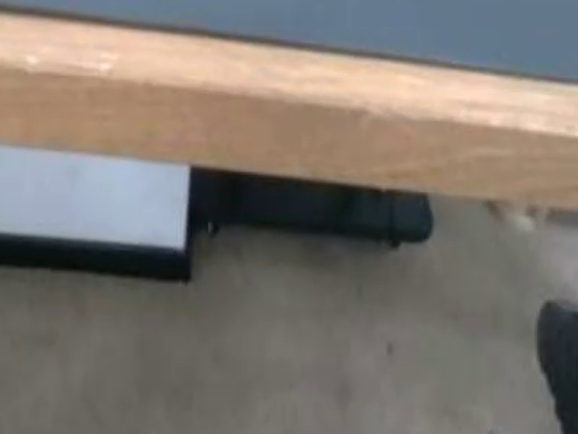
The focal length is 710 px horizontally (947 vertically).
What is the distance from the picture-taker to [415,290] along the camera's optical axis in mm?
1260

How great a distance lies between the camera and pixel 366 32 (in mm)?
235

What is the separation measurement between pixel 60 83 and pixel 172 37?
0.117 ft

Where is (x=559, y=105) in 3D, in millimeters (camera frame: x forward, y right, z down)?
(236, 83, -25)

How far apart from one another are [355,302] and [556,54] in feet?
3.213

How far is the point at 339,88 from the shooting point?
8.72 inches

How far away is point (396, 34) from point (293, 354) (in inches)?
35.44

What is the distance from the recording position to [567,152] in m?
0.235

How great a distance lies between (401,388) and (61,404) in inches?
20.28

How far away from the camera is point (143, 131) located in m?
0.221

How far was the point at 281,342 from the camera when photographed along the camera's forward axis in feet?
3.692

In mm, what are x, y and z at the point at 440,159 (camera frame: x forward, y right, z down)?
(235, 47, -13)

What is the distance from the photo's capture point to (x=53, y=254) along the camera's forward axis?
1108 millimetres

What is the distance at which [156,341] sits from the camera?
1.077 metres

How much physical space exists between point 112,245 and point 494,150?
96.9 cm

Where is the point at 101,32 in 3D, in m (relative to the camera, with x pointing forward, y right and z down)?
(0.215, -0.057, -0.042)

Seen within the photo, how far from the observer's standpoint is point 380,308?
3.993 feet
